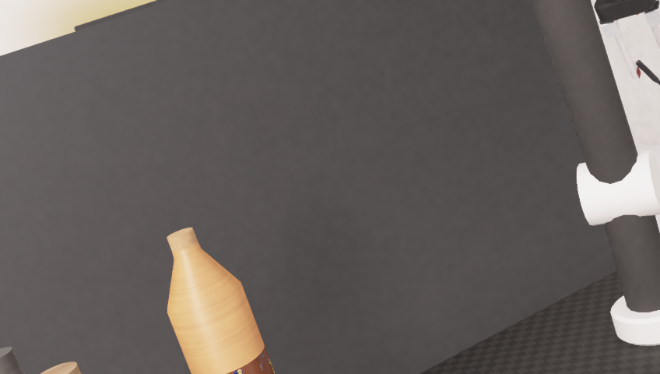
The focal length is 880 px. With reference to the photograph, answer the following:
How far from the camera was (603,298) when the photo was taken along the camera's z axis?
47.41 inches

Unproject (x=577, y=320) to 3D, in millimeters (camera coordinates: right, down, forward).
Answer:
(326, 176, 1165)

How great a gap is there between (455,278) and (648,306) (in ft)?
1.595

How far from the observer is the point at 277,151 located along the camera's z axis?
4.465ft

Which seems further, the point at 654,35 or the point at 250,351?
the point at 654,35

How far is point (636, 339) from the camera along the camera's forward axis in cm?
104.2

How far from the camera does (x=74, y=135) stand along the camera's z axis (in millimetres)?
1245

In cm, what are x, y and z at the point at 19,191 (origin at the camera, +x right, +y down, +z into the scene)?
(-43.0, 0.6, 122.3)

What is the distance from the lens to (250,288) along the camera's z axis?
1360mm

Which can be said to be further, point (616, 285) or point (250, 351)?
point (616, 285)

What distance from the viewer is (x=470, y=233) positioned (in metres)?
1.502

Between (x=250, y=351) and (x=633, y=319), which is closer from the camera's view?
(x=250, y=351)

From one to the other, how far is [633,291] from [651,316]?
0.035 meters

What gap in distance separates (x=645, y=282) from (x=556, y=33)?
0.317 m

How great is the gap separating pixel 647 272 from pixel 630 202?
9.1cm

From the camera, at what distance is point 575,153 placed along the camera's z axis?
1.573 meters

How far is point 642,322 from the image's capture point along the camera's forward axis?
102.9 centimetres
